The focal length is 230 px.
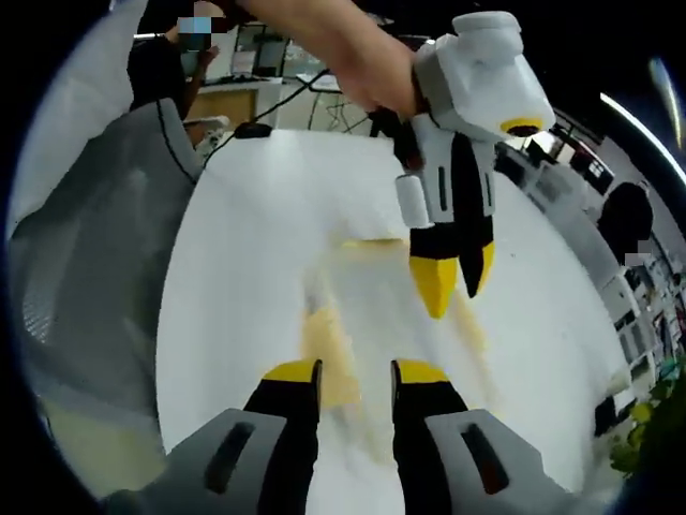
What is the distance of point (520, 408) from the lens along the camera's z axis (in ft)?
0.59

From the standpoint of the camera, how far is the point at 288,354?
18.5 centimetres

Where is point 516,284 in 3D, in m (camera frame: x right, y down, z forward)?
(0.292, 0.043, 0.328)

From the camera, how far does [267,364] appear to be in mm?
173

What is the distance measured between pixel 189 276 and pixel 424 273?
23.6cm

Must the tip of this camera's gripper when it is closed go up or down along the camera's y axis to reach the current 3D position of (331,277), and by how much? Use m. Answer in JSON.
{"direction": "up", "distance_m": 0.037}

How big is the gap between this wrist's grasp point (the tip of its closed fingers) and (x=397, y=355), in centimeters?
9.4

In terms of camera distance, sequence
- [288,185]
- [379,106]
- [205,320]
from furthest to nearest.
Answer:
[288,185], [205,320], [379,106]

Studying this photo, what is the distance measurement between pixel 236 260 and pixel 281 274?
0.186ft

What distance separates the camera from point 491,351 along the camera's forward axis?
0.755 feet

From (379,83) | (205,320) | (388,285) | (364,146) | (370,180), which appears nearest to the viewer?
(379,83)

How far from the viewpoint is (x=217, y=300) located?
0.20 meters

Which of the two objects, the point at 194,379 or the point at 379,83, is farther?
the point at 194,379

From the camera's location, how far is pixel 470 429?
47mm

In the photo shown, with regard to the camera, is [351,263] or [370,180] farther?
[370,180]

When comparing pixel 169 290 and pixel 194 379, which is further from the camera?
pixel 169 290

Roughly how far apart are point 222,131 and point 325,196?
69.6 centimetres

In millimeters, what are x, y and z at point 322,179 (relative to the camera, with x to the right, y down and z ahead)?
(-53, -144, 384)

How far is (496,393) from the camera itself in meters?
0.19

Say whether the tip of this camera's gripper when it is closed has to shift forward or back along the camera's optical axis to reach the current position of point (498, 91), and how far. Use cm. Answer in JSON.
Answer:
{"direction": "back", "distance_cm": 6.2}

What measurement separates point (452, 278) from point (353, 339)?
116 millimetres

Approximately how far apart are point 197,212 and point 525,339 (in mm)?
517

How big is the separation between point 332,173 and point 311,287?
10.14 inches

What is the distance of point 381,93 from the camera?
0.11m

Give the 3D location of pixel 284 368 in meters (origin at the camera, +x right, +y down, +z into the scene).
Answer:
(-0.031, 0.050, 0.094)

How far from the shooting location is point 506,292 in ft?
1.01

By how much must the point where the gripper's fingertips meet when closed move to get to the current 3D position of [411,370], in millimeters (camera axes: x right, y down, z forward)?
(16, -5, -33)
